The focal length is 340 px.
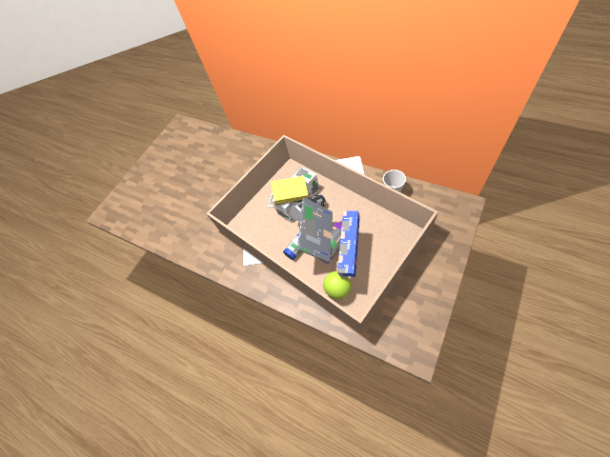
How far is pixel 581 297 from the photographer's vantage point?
1553 millimetres

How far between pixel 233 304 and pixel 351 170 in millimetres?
1052

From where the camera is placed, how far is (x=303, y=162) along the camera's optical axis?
127.3 centimetres

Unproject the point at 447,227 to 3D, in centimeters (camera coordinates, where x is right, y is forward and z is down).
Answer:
(45.7, 108.4, -0.5)

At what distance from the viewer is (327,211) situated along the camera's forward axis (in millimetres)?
1079

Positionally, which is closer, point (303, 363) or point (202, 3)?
point (202, 3)

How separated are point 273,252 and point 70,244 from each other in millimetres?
1728

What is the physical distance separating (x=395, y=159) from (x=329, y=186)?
1.652 ft

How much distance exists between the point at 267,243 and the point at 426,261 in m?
0.516

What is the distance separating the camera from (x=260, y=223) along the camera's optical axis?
3.919 feet

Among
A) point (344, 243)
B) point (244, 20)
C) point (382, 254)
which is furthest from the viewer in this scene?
point (244, 20)

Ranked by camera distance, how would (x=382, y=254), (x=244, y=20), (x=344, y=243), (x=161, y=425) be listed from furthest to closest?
(x=161, y=425) > (x=244, y=20) > (x=382, y=254) > (x=344, y=243)

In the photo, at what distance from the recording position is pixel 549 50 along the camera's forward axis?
3.037ft

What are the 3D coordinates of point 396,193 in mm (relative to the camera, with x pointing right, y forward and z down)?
(281, 1034, -106)

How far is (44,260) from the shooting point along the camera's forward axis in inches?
83.59

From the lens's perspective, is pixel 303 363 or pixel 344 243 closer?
pixel 344 243

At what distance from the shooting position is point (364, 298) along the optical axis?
1.009 metres

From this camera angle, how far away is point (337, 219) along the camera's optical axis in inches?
45.47

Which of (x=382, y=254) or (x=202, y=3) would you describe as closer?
(x=382, y=254)

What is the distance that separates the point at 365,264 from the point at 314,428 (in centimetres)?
86.6

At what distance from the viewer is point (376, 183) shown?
106.2 cm

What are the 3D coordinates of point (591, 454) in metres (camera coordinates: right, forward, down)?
(1.086, 1.282, 0.858)

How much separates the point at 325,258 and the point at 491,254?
3.709 feet
